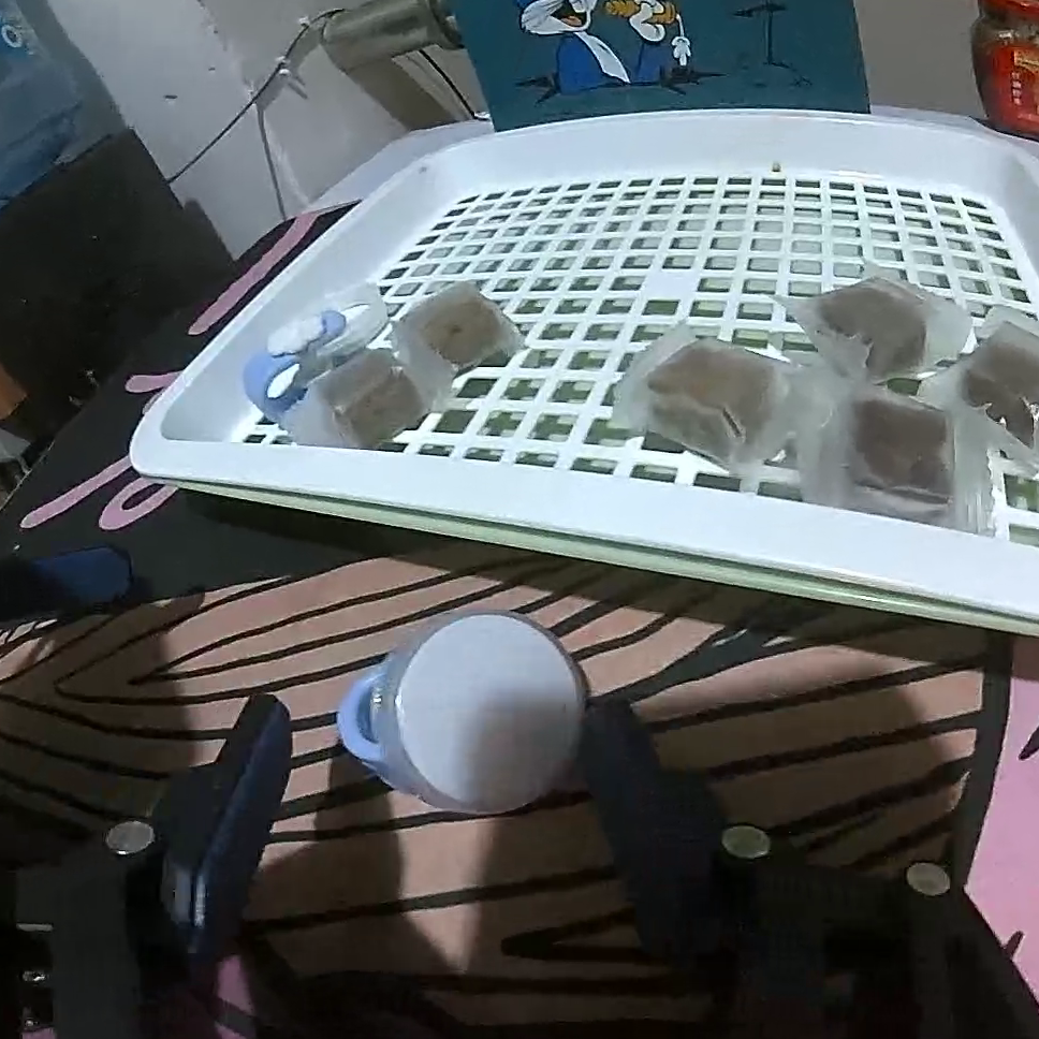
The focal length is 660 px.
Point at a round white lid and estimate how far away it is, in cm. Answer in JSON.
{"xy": [491, 693], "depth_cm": 11.6}
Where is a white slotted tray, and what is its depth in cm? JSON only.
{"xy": [616, 229], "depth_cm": 24.1}
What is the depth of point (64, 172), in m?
0.390
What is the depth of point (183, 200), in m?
0.531
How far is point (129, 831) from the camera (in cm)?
7.6
